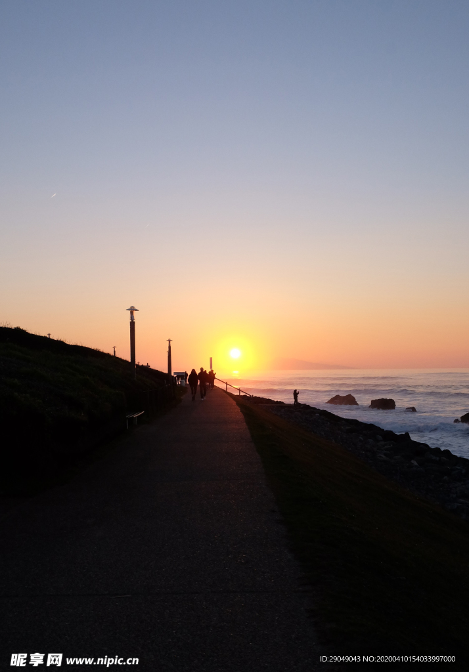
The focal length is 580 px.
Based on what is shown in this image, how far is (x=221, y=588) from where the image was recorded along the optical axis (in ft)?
17.2

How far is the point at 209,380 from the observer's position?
48.8 meters

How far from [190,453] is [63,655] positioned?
30.2 feet

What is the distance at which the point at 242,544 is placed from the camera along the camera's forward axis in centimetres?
657

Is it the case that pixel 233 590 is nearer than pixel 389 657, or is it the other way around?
pixel 389 657

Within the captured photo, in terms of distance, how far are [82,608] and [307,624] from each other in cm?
187

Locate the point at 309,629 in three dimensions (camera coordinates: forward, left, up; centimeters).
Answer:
(439, -57, -224)

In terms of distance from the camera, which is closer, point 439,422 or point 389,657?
point 389,657

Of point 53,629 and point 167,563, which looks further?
point 167,563

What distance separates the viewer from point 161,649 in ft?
13.4

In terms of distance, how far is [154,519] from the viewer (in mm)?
7699

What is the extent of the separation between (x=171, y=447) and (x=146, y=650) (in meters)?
10.2

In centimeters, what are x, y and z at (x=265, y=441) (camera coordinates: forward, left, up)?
(1528, -83, -279)

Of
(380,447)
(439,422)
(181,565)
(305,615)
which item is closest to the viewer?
(305,615)

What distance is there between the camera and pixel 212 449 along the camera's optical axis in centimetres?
1380

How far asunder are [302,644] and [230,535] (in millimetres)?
2833

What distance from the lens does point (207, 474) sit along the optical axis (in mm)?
10625

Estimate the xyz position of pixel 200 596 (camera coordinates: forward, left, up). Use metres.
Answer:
(5.02, 0.30, -2.28)

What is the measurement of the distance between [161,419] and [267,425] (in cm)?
420

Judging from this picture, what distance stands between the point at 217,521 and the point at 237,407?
19.9 metres

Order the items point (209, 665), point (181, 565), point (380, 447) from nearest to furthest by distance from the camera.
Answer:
point (209, 665) < point (181, 565) < point (380, 447)

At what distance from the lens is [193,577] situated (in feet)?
18.1

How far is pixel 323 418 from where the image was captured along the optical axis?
122 ft
